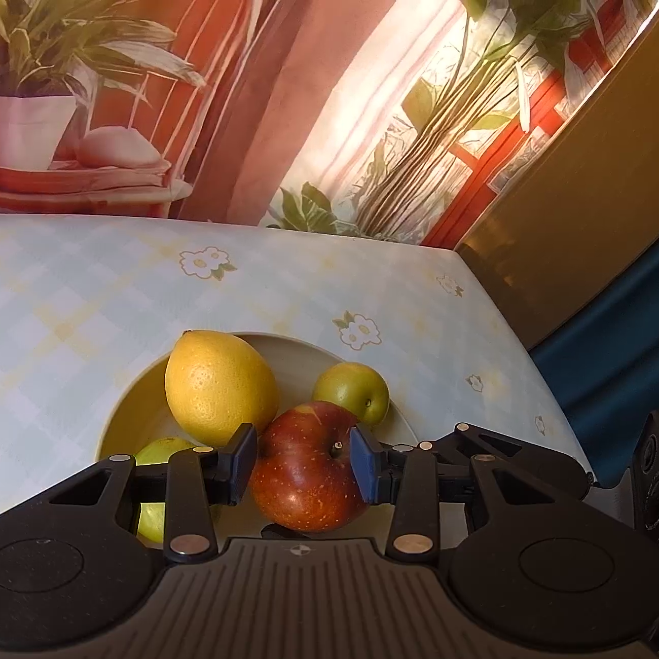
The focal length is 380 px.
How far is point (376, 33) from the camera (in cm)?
28.8
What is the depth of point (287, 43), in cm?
28.1
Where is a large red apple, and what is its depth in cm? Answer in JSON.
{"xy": [304, 483], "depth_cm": 13.9}
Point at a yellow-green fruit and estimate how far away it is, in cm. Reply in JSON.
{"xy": [220, 385], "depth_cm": 16.9}
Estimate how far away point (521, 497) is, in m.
0.08
